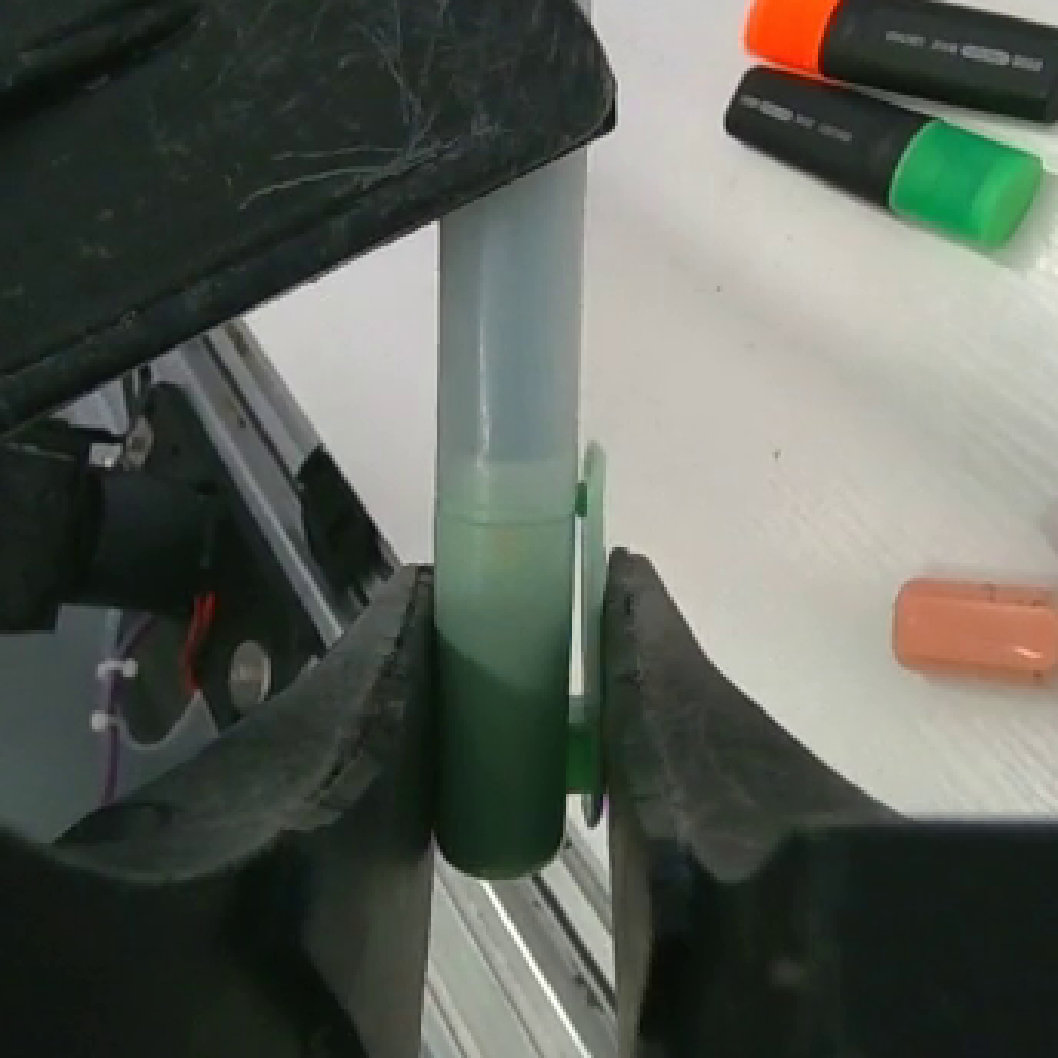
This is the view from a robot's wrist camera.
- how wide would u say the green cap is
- ~3.5 centimeters
